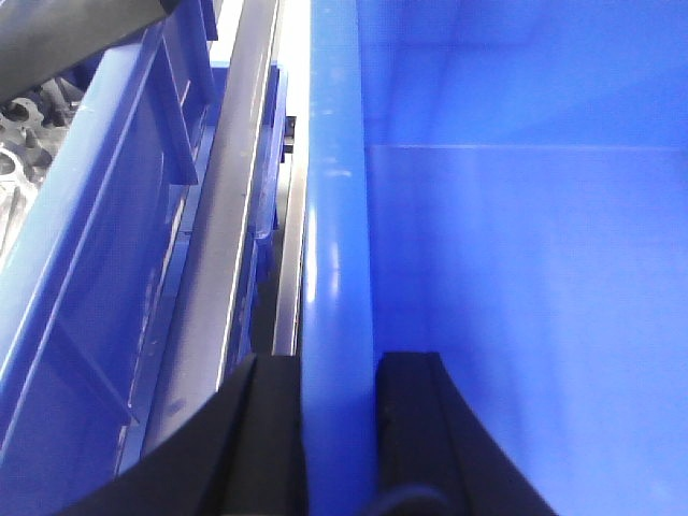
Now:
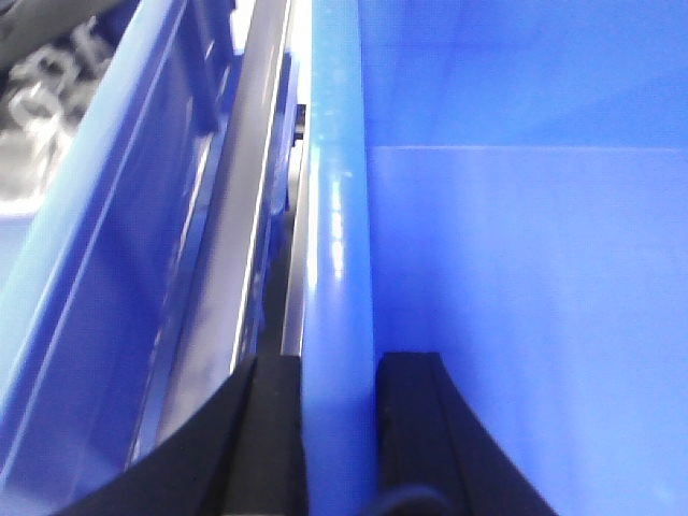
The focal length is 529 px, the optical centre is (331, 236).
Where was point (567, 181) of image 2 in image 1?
[565, 187]
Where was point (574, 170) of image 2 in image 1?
[572, 176]
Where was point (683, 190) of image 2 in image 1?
[682, 196]
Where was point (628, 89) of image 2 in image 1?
[626, 95]
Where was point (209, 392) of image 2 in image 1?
[203, 403]
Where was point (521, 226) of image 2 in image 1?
[519, 233]
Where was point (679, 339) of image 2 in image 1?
[678, 348]
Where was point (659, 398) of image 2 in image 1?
[658, 408]
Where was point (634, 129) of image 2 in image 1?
[633, 134]
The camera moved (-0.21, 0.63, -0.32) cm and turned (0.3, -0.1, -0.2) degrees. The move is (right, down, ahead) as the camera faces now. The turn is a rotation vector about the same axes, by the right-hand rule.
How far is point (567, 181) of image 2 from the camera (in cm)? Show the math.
Same point in image 1: (565, 187)
Lens distortion: small
Corrected for the turn = (565, 187) rotated by (-0.3, 0.1, 0.2) degrees = (566, 191)
Shift in y = 191 - 181 = 10 px
Pixels from centre = 191 - 236 = -45 px
Depth = (focal length × move down - pixels from centre × move ahead) / shift = (529 × 0.63 - (-45) × (-0.32)) / 10 = (333.27 - 14.4) / 10 = 318.87 / 10 = 31.9 cm
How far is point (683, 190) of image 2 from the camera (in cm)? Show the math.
Same point in image 1: (682, 196)
Lens distortion: small
Corrected for the turn = (682, 196) rotated by (-0.3, 0.1, 0.2) degrees = (683, 200)
Shift in y = 200 - 190 = 10 px
Pixels from centre = 200 - 236 = -36 px
Depth = (focal length × move down - pixels from centre × move ahead) / shift = (529 × 0.63 - (-36) × (-0.32)) / 10 = (333.27 - 11.52) / 10 = 321.75 / 10 = 32.2 cm
